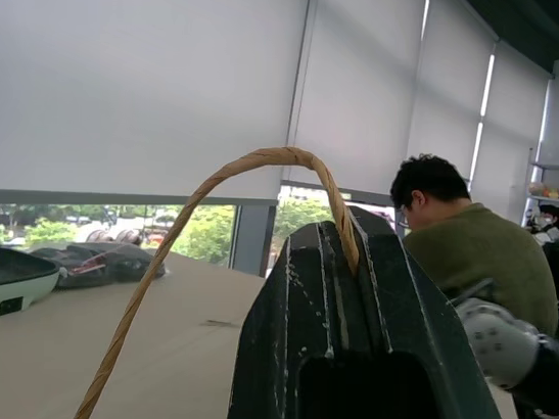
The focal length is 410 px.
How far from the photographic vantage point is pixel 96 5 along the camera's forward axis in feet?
3.06

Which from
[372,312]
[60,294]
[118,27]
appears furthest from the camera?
[118,27]

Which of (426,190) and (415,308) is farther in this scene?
(426,190)

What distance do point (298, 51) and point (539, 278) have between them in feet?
4.01

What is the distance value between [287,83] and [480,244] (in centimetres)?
101.5

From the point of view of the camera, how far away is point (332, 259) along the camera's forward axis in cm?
7.2

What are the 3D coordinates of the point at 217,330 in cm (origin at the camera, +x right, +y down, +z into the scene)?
(-8.4, 16.5, 55.3)

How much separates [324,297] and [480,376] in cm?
2.5

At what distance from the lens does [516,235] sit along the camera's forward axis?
94.5cm

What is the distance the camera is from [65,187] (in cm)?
92.6

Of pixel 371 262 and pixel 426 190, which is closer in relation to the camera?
pixel 371 262

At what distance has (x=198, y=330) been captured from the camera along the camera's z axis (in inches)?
21.45

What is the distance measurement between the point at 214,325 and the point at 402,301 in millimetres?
542

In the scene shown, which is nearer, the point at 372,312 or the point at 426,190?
the point at 372,312

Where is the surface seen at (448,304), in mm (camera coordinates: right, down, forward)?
(27, 15, 63)

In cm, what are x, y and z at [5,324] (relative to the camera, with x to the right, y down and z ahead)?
(-32.0, 13.5, 48.3)

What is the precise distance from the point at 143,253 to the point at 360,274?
2.346ft

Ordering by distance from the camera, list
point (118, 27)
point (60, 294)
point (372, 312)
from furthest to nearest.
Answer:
point (118, 27), point (60, 294), point (372, 312)

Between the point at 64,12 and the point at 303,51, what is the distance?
1026 millimetres

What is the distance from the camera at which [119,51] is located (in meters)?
1.00

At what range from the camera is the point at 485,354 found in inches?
11.73

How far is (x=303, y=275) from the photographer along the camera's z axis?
67 millimetres

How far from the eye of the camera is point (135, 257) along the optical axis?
27.74 inches
